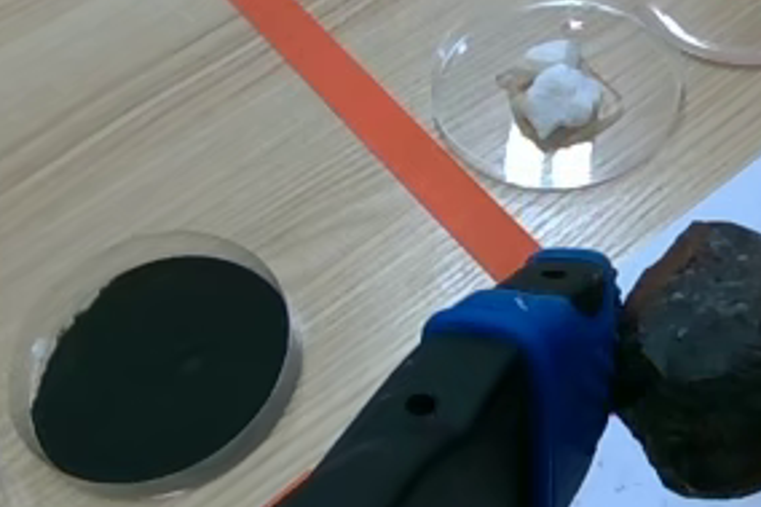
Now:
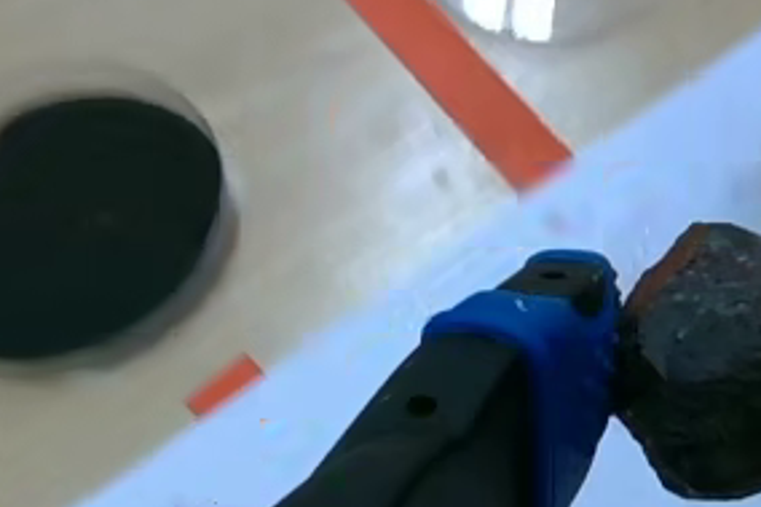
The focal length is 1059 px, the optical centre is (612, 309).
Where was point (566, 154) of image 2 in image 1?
hidden
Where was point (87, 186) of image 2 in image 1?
[177, 334]
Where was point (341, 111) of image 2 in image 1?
[385, 260]
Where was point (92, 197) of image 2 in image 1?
[181, 343]
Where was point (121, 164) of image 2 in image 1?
[205, 315]
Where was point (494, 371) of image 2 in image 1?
on the gripper
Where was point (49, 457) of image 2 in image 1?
out of view
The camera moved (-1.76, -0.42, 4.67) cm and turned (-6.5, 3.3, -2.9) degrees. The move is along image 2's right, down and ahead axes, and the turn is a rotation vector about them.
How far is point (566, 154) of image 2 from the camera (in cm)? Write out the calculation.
In image 1: hidden, so can't triangulate
Estimated depth ≈ 29.7 cm
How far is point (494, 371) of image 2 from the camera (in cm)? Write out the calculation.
In image 1: it moves with the camera, so can't triangulate
Estimated depth ≈ 10.6 cm
